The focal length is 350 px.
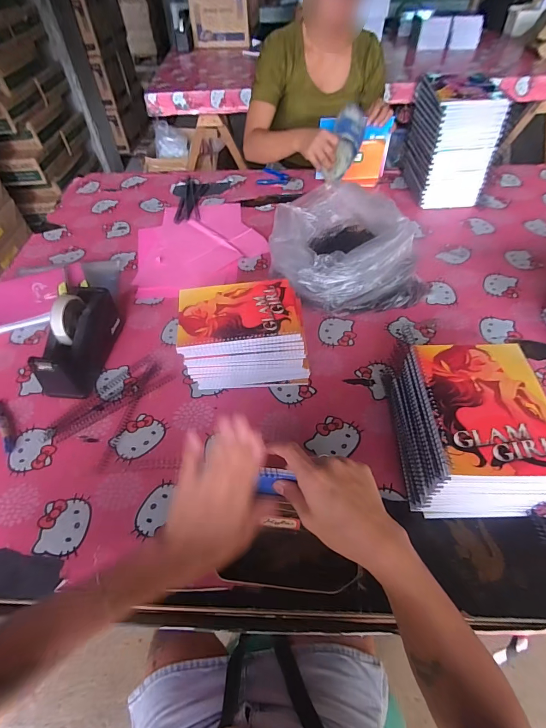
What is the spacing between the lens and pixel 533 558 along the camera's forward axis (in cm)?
44.1

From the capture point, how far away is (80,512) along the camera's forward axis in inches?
19.36

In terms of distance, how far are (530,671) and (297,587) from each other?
1.18 metres

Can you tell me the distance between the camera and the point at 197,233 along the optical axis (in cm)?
97.5

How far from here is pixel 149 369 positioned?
670 millimetres

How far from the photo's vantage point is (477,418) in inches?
16.90

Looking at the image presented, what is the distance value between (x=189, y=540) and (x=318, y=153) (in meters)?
1.01

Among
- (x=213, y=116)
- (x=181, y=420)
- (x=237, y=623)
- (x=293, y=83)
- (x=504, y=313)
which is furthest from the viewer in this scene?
(x=213, y=116)

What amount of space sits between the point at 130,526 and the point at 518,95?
2.52 m

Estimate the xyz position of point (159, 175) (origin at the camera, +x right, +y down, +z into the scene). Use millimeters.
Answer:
(-369, -601, 1213)

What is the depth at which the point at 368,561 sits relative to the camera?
29.9 centimetres

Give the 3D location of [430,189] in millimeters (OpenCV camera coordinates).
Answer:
(420, -456, 1005)

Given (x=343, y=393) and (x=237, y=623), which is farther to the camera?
(x=343, y=393)

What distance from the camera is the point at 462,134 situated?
3.048 ft

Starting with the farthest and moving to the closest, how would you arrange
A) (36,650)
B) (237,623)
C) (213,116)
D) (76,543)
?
(213,116)
(76,543)
(237,623)
(36,650)

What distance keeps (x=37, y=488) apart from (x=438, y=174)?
114.1 centimetres

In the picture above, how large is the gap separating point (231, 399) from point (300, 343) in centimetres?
15.6

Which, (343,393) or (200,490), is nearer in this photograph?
(200,490)

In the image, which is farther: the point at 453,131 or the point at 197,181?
the point at 197,181

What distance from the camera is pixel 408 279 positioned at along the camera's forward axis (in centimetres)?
77.2

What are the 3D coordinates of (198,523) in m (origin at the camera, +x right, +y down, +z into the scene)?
(-0.077, 0.164, 0.344)

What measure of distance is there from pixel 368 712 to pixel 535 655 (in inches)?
39.24

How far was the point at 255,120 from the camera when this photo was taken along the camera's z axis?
1.17 meters
